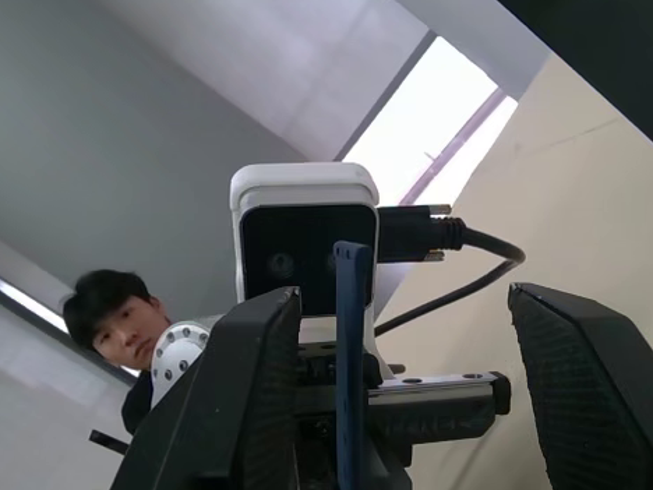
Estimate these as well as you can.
(1) Find the distance between the surface at column 158, row 365 and the surface at column 501, row 171. No need to be exact.
Solution: roughly 451 millimeters
(2) What is the Euclidean distance between the surface at column 595, row 408 and the surface at column 641, row 34? No need to be exact.
Solution: roughly 191 millimeters
(3) Depth-wise, the surface at column 547, row 318 or the surface at column 613, row 99: which comes first?
Solution: the surface at column 547, row 318
(4) More than 240 millimeters between the camera and the surface at column 501, row 171? Return a boolean.
Solution: true
(5) What's the depth of the surface at column 158, row 365 in this frame? No need to be exact.
Solution: roughly 284 millimeters
(6) The surface at column 389, row 444 and the surface at column 641, row 34: which is further from the camera?
Solution: the surface at column 641, row 34
